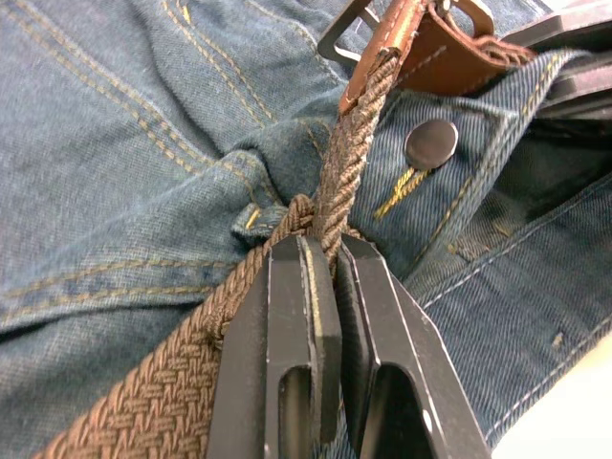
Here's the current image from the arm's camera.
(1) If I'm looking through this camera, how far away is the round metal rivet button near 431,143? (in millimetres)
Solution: 104 millimetres
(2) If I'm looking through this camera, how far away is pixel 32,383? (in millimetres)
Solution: 84 millimetres
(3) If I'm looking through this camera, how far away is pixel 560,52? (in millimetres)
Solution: 101 millimetres
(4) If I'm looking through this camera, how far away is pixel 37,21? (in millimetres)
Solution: 150 millimetres
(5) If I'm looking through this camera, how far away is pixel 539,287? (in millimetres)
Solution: 120 millimetres
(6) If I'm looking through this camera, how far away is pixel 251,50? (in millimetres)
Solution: 159 millimetres
